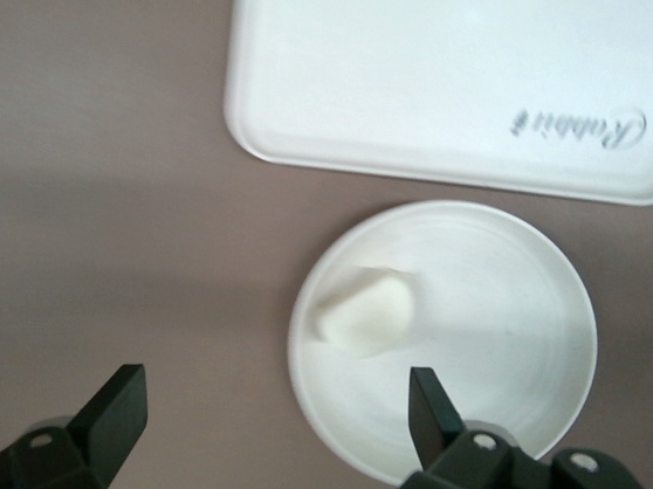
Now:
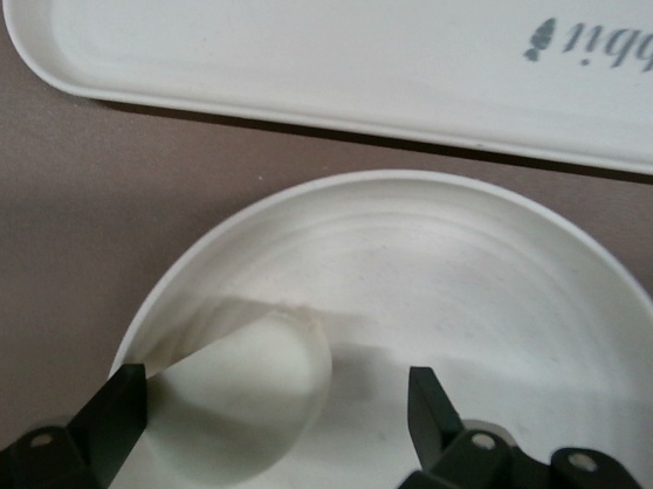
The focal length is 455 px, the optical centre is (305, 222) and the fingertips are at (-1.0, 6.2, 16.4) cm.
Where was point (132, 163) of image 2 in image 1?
[296, 195]
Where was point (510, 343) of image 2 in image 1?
[501, 287]
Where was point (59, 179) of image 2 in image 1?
[257, 204]
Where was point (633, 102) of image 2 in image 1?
[570, 156]
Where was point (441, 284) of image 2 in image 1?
[464, 257]
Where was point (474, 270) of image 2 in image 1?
[483, 249]
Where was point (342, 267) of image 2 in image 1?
[412, 249]
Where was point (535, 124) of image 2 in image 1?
[516, 170]
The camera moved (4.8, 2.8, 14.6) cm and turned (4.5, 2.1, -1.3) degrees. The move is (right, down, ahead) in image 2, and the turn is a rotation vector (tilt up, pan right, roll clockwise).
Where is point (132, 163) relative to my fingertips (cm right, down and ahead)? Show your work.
Same point in image 1: (296, 195)
Lens distortion: small
Corrected for the turn = (296, 195) rotated by (-4.5, -2.1, 1.3) degrees = (280, 230)
Parallax in x = 280 - 132 = 148 px
Pixels from centre = 280 - 305 = -25 px
Depth = (focal length · move right - pixels from centre · move ahead) / parallax = (455 · 4.8 - (-25) · 14.6) / 148 = (2184 - (-365)) / 148 = 2549 / 148 = 17.2 cm
Right of the camera = (x - centre x) · depth / focal length = (132 - 305) · 17.2 / 455 = -6.5 cm
Down from the camera = (y - centre y) · depth / focal length = (163 - 222) · 17.2 / 455 = -2.2 cm
Offset = (right, down, depth) - fingertips = (-6.5, -2.2, 17.2) - (-1.0, 6.2, 16.4) = (-5.5, -8.4, 0.8) cm
Between the fingers? no
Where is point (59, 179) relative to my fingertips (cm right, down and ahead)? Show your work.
Same point in image 1: (257, 204)
Lens distortion: small
Corrected for the turn = (257, 204) rotated by (-4.5, -2.1, 1.3) degrees = (240, 238)
Parallax in x = 240 - 59 = 181 px
Pixels from centre = 240 - 305 = -65 px
Depth = (focal length · move right - pixels from centre · move ahead) / parallax = (455 · 4.8 - (-65) · 14.6) / 181 = (2184 - (-949)) / 181 = 3133 / 181 = 17.3 cm
Right of the camera ≈ -9.5 cm
Down from the camera ≈ -1.7 cm
Offset = (right, down, depth) - fingertips = (-9.5, -1.7, 17.3) - (-1.0, 6.2, 16.4) = (-8.5, -7.9, 0.9) cm
Between the fingers? no
